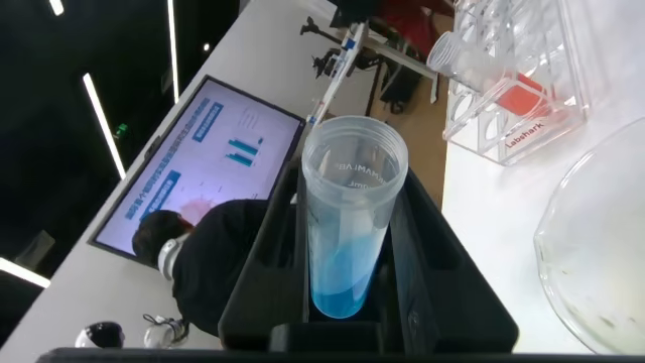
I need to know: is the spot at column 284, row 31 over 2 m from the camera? Yes.
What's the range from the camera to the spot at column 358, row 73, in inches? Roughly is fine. The spot at column 358, row 73 is at a depth of 184 in.
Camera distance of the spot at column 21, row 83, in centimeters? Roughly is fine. In camera coordinates, the spot at column 21, row 83 has a depth of 339 cm.
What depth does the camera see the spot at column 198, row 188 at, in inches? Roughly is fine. The depth of the spot at column 198, row 188 is 111 in.
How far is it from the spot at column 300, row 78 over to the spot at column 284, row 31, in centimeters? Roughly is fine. distance from the spot at column 300, row 78 to the spot at column 284, row 31 is roughly 76 cm
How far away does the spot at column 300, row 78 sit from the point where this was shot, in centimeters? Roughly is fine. From the lens, the spot at column 300, row 78 is about 398 cm away.
